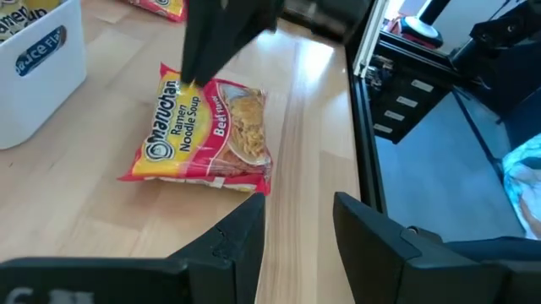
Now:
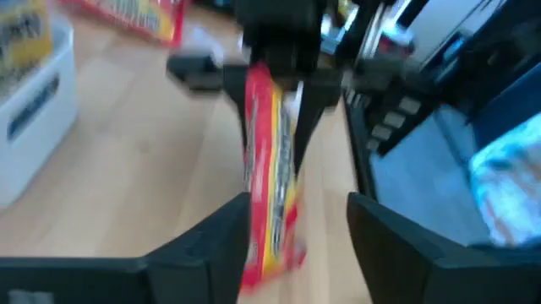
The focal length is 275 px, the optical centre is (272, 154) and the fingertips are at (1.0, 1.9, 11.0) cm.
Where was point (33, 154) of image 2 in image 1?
[42, 97]
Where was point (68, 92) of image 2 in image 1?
[77, 47]
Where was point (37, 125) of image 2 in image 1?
[46, 69]
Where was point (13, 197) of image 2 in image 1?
[19, 142]
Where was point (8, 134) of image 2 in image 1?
[17, 68]
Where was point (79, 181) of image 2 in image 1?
[85, 129]
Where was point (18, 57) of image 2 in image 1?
[25, 2]
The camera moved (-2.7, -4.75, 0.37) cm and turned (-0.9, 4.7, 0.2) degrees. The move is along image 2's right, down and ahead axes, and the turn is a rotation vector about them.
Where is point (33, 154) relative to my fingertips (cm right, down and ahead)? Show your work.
Same point in image 1: (42, 97)
Lens distortion: small
With the camera's turn undone = (42, 97) rotated by (0.9, -4.7, -0.2) degrees = (0, 89)
Disparity in y = 89 - 154 = -65 px
Pixels from centre = 89 - 154 = -65 px
Depth = (focal length · move down - pixels from centre · move ahead) / disparity = (275 · (-4.75) - (-65) · 0.37) / (-65) = (-1306.25 - (-24.05)) / (-65) = -1282.2 / (-65) = 19.7 cm
Right of the camera ≈ -17.4 cm
Down from the camera ≈ 0.0 cm
From the fingertips = (right, down, depth) - fingertips = (-17.4, 0.0, 19.7) - (1.0, 1.9, 11.0) = (-18.4, -1.9, 8.7) cm
Would the fingertips close on that exact spot? no
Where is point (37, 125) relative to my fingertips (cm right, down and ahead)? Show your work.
Same point in image 1: (46, 69)
Lens distortion: small
With the camera's turn undone = (46, 69) rotated by (0.9, -4.7, -0.2) degrees = (4, 58)
Disparity in y = 58 - 125 = -67 px
Pixels from centre = 58 - 154 = -96 px
Depth = (focal length · move down - pixels from centre · move ahead) / disparity = (275 · (-4.75) - (-96) · 0.37) / (-67) = (-1306.25 - (-35.52)) / (-67) = -1270.73 / (-67) = 19.0 cm
Right of the camera ≈ -16.5 cm
Down from the camera ≈ -2.1 cm
From the fingertips = (right, down, depth) - fingertips = (-16.5, -2.1, 19.0) - (1.0, 1.9, 11.0) = (-17.5, -4.0, 8.0) cm
Would the fingertips close on that exact spot? no
